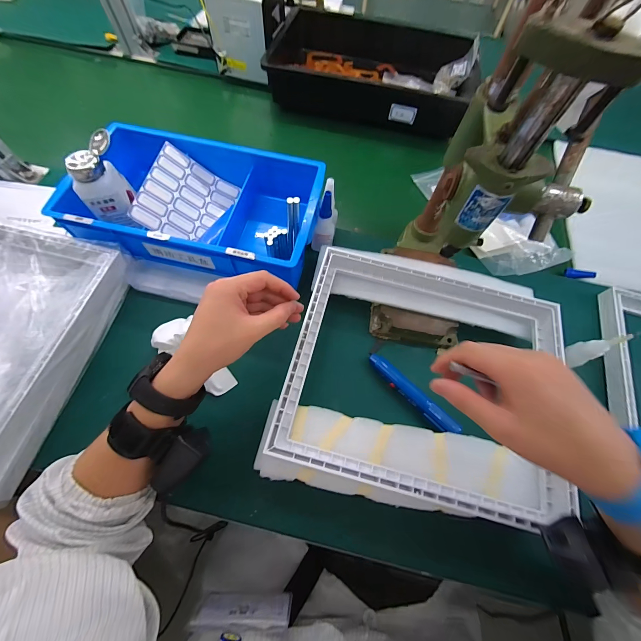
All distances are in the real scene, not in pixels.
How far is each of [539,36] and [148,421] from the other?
16.25 inches

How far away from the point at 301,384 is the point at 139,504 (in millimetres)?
202

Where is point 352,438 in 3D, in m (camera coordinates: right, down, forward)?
(0.037, 0.136, 0.336)

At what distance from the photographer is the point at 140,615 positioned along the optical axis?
0.743 feet

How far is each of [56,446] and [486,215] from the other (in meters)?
0.561

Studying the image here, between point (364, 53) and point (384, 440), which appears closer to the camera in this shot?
point (384, 440)

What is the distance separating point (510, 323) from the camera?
0.407 meters

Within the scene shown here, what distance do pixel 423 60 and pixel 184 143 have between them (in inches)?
38.26

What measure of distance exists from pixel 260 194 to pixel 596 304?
1.892 ft

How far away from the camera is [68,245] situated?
407 millimetres

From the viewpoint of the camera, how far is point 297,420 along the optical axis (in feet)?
1.123

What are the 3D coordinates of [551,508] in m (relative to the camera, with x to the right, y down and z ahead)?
(0.246, 0.201, 0.310)

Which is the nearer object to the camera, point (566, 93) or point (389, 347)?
point (566, 93)

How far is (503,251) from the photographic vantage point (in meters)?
0.459

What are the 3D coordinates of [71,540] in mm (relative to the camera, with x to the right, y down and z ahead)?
(-219, 193, 255)

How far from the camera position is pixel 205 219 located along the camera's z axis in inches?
18.72

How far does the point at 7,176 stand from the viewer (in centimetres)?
50.2

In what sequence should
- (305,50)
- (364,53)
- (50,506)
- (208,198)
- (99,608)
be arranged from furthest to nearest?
(364,53), (305,50), (208,198), (50,506), (99,608)

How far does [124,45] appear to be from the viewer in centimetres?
67.5

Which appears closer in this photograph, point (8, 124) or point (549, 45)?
point (549, 45)

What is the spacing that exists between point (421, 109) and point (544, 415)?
0.614 metres

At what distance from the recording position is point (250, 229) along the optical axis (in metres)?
0.511

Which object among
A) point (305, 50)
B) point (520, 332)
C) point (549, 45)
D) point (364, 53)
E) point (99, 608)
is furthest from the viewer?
point (364, 53)
